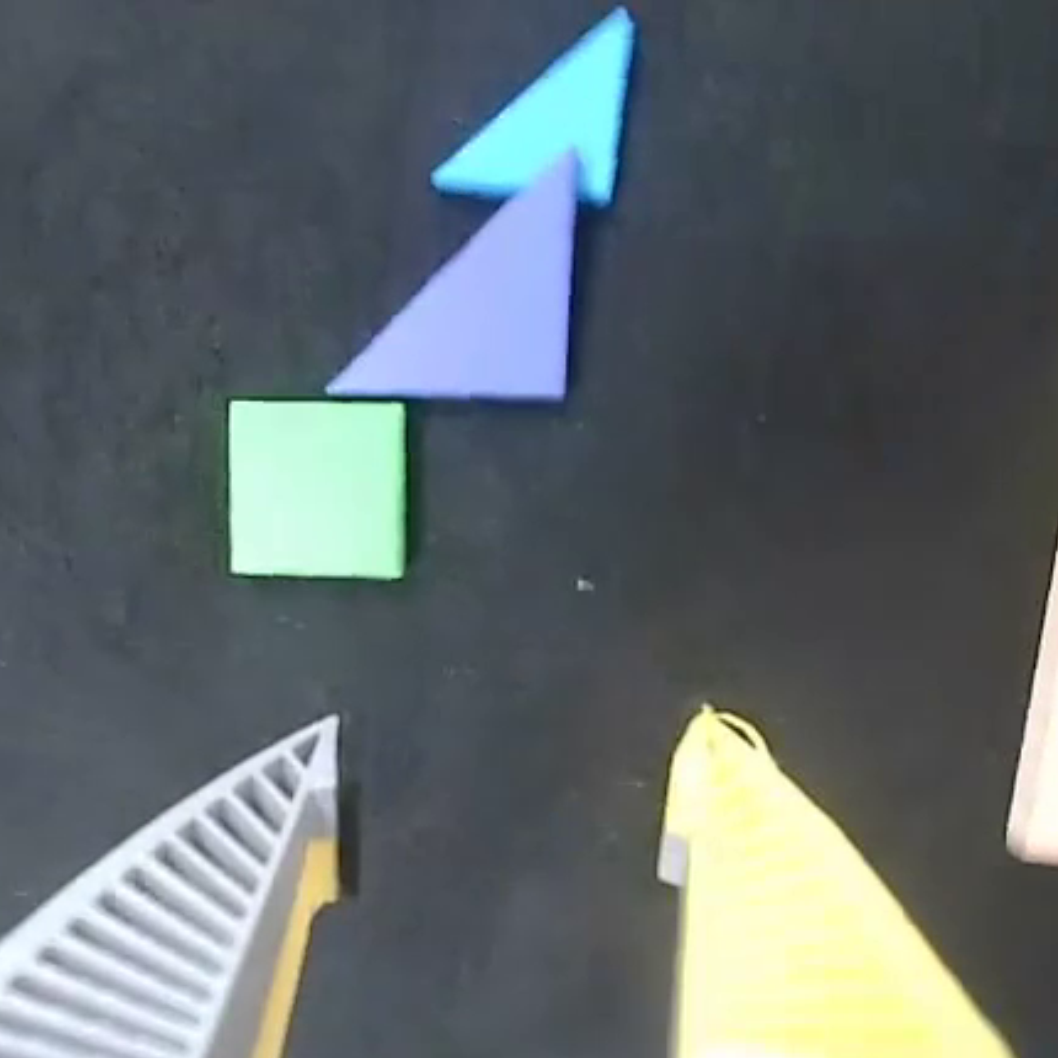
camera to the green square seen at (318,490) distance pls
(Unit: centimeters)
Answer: 22.3cm.
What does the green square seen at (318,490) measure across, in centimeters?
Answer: Looks like 3.6cm.
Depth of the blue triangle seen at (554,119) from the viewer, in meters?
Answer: Roughly 0.215m.
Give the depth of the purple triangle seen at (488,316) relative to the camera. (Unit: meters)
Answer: Estimated at 0.219m.
